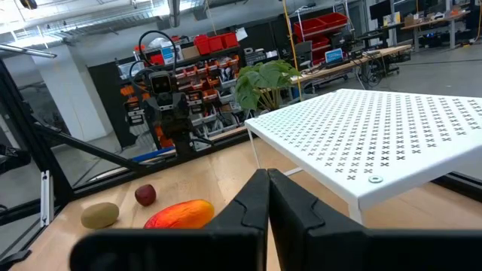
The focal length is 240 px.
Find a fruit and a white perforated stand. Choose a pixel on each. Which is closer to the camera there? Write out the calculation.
Fruit: pixel (188, 214), depth ≈ 38.8 cm
White perforated stand: pixel (375, 141), depth ≈ 23.7 cm
Comparison: 23.7 < 38.8
Closer: white perforated stand
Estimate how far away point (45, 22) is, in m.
3.916
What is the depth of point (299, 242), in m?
0.062
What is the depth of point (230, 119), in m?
2.499
